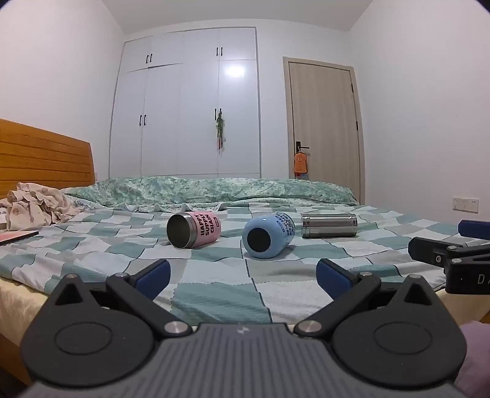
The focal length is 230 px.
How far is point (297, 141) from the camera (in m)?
2.342
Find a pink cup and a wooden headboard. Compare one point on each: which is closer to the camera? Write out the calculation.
Pink cup: pixel (189, 230), depth ≈ 46.2 cm
Wooden headboard: pixel (65, 165), depth ≈ 142.9 cm
Compare the depths: 46.2 < 142.9
Closer: pink cup
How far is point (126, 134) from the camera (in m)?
2.277
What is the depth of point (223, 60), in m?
2.250
